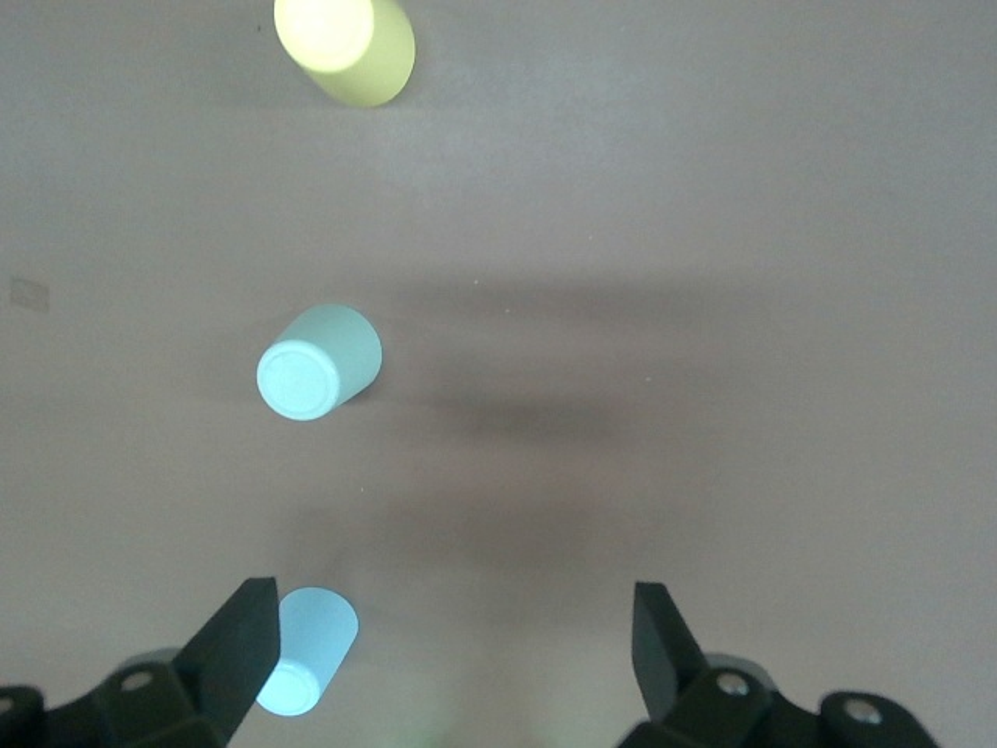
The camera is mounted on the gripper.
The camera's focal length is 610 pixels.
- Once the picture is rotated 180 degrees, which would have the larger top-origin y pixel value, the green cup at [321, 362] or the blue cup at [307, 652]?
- The green cup.
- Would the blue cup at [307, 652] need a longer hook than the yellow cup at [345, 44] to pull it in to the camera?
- Yes.
